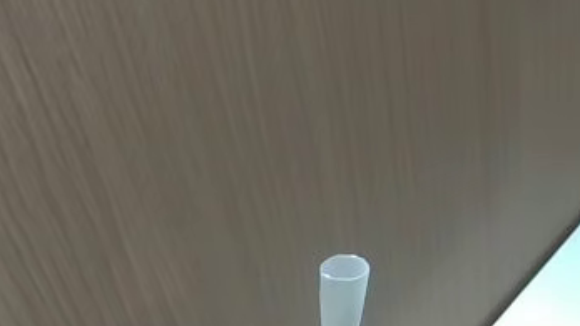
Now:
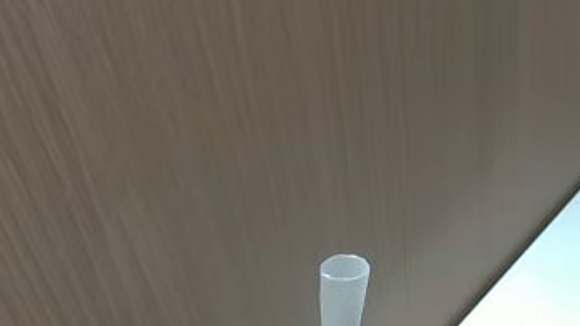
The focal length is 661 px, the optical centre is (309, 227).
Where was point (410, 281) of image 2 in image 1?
[420, 305]
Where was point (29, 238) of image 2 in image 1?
[64, 267]
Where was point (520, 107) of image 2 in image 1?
[525, 137]
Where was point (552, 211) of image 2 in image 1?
[560, 236]
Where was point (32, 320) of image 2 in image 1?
out of view
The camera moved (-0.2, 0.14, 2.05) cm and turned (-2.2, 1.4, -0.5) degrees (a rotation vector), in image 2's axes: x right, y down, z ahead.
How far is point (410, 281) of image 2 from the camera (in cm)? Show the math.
In image 1: (420, 305)
Lens distortion: small
With the camera's turn undone = (420, 305) rotated by (2.2, -1.4, 0.5) degrees = (402, 280)
Parallax in x = 402 - 410 = -8 px, too small to triangulate
Depth ≈ 45.0 cm
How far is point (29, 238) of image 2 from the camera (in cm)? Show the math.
In image 1: (64, 267)
Lens distortion: small
With the camera's turn undone = (64, 267) rotated by (2.2, -1.4, 0.5) degrees = (46, 240)
Parallax in x = 46 - 29 = 17 px
Pixels from centre = 46 - 309 = -263 px
Depth = (focal length * move right - pixels from centre * move ahead) / parallax = (661 * (-0.2) - (-263) * 2.05) / 17 = (-132.2 - (-539.15)) / 17 = 406.95 / 17 = 23.9 cm
